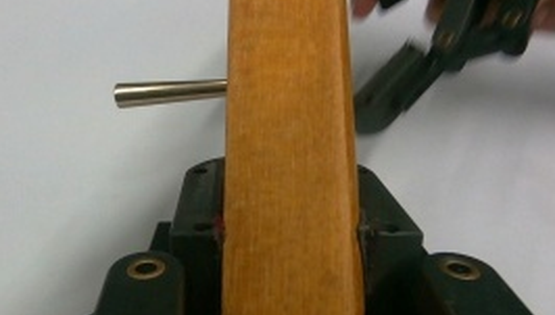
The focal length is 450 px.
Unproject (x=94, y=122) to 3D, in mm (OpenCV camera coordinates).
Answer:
(-107, -21, 257)

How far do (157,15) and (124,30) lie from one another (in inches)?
1.12

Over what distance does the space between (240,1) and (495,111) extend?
26.8cm

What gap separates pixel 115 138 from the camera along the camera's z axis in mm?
252

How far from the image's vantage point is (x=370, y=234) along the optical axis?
8.0cm

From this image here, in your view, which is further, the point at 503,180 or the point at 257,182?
the point at 503,180

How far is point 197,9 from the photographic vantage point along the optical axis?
0.334 m

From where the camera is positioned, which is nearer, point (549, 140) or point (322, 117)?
point (322, 117)

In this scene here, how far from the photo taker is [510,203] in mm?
266

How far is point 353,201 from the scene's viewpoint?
80 millimetres

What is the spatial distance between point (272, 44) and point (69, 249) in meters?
0.169

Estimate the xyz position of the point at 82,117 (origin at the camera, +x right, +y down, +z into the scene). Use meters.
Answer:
(-0.115, -0.024, 0.257)

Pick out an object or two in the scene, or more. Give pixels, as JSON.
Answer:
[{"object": "thin brass-coloured rod", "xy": [167, 92]}]

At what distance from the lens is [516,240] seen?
251 millimetres

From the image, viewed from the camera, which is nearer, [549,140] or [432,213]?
[432,213]

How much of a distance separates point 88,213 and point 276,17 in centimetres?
17.2

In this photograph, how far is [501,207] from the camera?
0.865ft

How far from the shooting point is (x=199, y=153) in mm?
255
